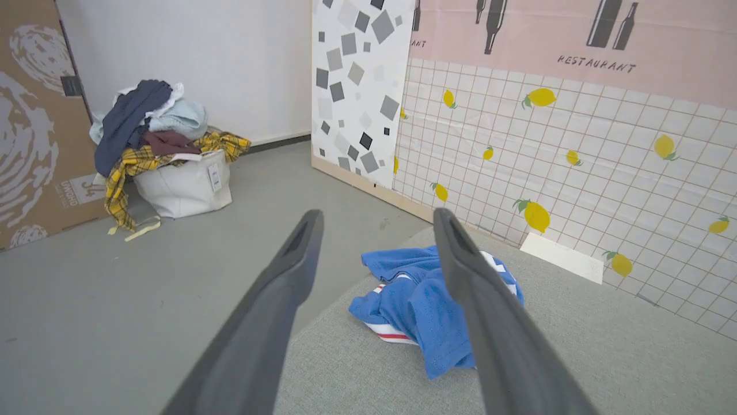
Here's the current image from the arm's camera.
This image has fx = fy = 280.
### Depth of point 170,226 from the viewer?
42.3 inches, roughly.

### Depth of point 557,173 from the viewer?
32.7 inches, roughly.

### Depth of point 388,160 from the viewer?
48.1 inches, roughly.

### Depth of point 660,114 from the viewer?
25.4 inches, roughly.

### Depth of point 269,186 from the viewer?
55.7 inches, roughly.

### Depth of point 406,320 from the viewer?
11.8 inches, roughly.

